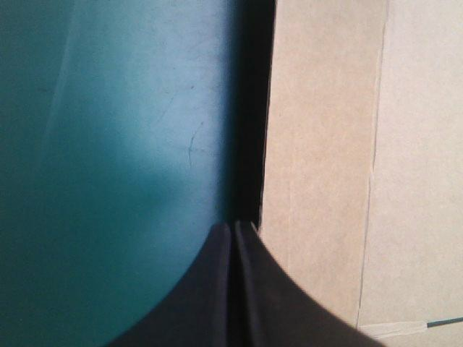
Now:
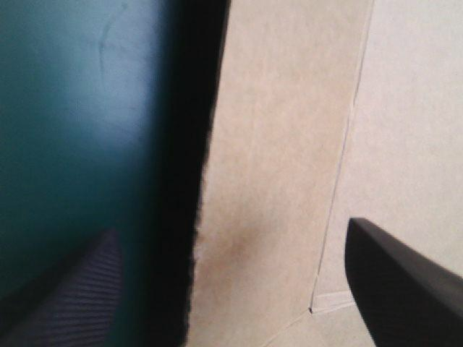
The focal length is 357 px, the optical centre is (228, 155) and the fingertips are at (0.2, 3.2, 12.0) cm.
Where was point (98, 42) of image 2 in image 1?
[188, 148]
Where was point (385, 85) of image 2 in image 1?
[399, 152]
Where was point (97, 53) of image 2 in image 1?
[187, 155]
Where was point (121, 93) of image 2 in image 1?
[203, 178]
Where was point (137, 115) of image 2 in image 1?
[213, 191]
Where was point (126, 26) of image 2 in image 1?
[203, 135]
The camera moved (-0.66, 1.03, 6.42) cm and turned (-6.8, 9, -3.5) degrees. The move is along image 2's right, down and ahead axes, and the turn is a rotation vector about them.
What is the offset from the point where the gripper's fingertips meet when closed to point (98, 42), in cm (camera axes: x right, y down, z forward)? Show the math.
In image 1: (188, 148)
Lens distortion: small
With the camera's turn undone = (188, 148) rotated by (6.8, -9, 3.5) degrees = (131, 100)
Disparity in y = 100 - 42 = 58 px
Pixels from centre = 100 - 155 = -55 px
Depth = (focal length * move down - pixels from centre * move ahead) / disparity = (357 * 1.03 - (-55) * 6.42) / 58 = (367.71 - (-353.1)) / 58 = 720.81 / 58 = 12.4 cm
Right of the camera = (x - centre x) * depth / focal length = (98 - 228) * 12.4 / 357 = -4.5 cm
Down from the camera = (y - centre y) * depth / focal length = (42 - 155) * 12.4 / 357 = -3.9 cm
From the fingertips = (right, down, depth) - fingertips = (-4.5, -3.9, 12.4) - (0.2, 3.2, 12.0) = (-4.7, -7.1, 0.4) cm
Between the fingers? no
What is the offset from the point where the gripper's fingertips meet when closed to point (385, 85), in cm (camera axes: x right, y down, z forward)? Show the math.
In image 1: (399, 152)
Lens distortion: small
With the camera's turn undone = (399, 152) rotated by (6.8, -9, 3.5) degrees = (336, 119)
Disparity in x = 336 - 385 = -49 px
Pixels from centre = 336 - 228 = 108 px
Depth = (focal length * move right - pixels from centre * move ahead) / disparity = (357 * (-0.66) - 108 * 6.42) / (-49) = (-235.62 - 693.36) / (-49) = -928.98 / (-49) = 19.0 cm
Right of the camera: about 8.2 cm
Down from the camera: about -3.7 cm
From the fingertips = (right, down, depth) - fingertips = (8.2, -3.7, 19.0) - (0.2, 3.2, 12.0) = (8.0, -6.9, 7.0) cm
Between the fingers? no
